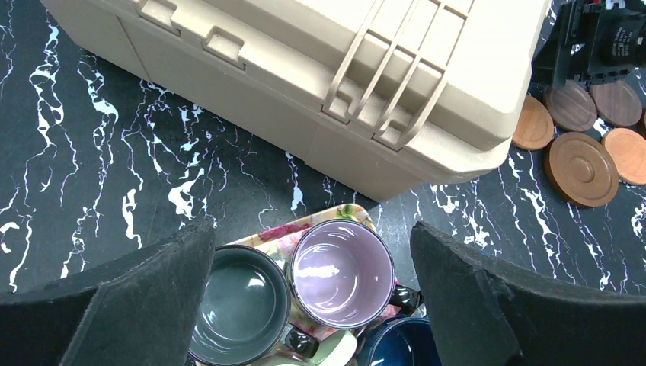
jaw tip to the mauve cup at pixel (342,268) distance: 16.3 cm
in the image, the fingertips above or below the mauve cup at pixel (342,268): above
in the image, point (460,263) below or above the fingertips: below
